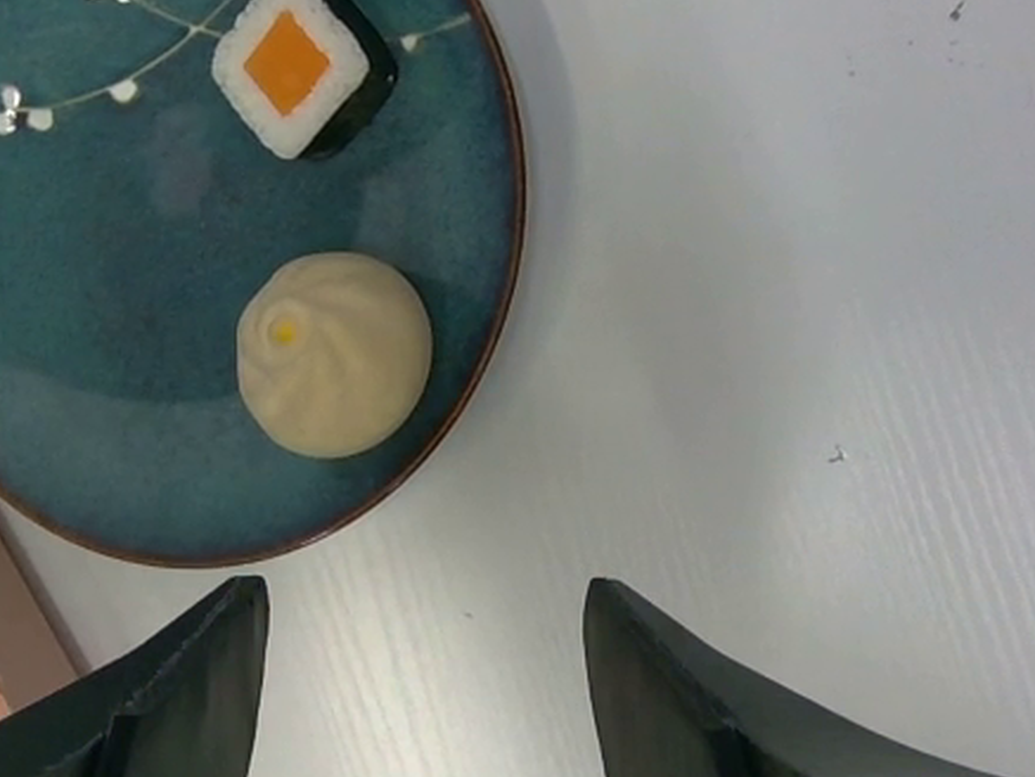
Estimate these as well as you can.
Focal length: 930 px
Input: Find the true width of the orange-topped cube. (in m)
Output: 0.020 m.
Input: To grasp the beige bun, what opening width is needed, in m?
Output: 0.054 m.
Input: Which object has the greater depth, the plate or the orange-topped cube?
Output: The plate.
